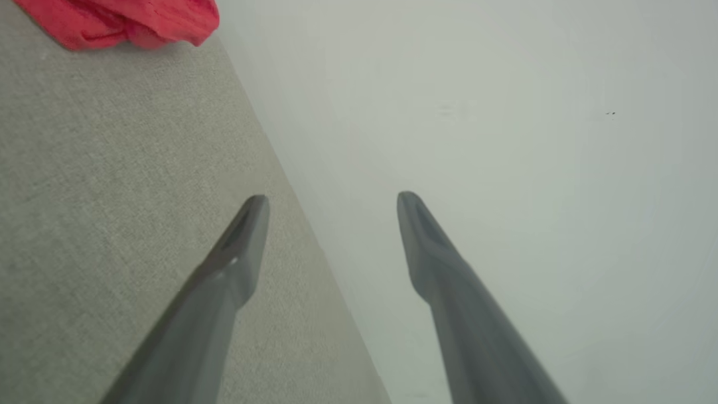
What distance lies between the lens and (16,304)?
12.2cm

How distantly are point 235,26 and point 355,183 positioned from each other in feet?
1.141

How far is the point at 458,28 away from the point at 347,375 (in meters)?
0.526

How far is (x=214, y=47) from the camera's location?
1.087 feet

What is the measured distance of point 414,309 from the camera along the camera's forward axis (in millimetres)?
773

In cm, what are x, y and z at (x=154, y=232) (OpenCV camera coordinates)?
(-12.4, 1.9, 19.2)

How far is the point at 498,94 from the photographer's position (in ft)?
1.790

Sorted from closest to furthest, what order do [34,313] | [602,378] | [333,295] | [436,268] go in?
1. [436,268]
2. [34,313]
3. [333,295]
4. [602,378]

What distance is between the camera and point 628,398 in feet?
2.858

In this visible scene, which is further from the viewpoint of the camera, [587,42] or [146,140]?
[587,42]

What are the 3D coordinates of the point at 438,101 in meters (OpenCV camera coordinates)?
(0.138, -0.175, 0.556)

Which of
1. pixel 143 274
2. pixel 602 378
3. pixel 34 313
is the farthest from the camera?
pixel 602 378

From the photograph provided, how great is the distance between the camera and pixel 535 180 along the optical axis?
0.612 meters

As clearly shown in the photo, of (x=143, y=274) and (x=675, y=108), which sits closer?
(x=143, y=274)

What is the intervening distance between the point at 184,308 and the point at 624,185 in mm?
758

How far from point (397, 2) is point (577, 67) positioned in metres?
0.313

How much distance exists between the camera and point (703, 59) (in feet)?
1.628

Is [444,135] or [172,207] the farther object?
[444,135]

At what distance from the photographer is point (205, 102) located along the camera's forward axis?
0.283m

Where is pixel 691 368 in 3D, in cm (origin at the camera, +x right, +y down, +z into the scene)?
(83.6, 42.1, 81.0)

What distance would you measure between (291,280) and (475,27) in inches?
18.47

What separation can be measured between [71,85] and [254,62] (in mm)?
422

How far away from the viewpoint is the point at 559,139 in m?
0.575
